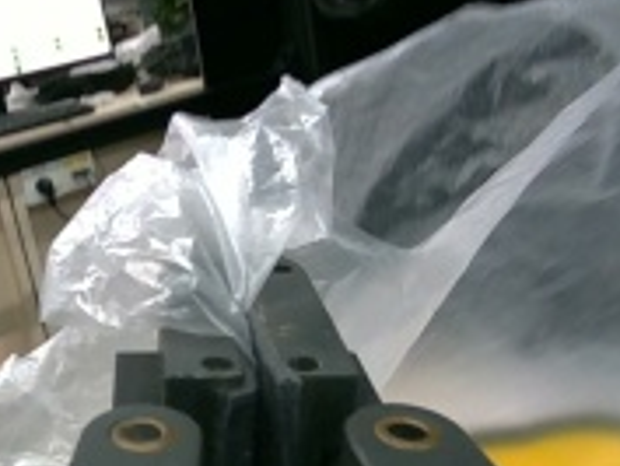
### Depth-wise, which is further back, the spot at (204, 313) or the spot at (250, 71)?
spot at (250, 71)

### How much distance lies between the spot at (271, 299) and the spot at (29, 187), point to point, in centimetres?
153.4

### Tell me the distance from the viewpoint to the spot at (29, 187). Report lengths in centimetres.
152.7

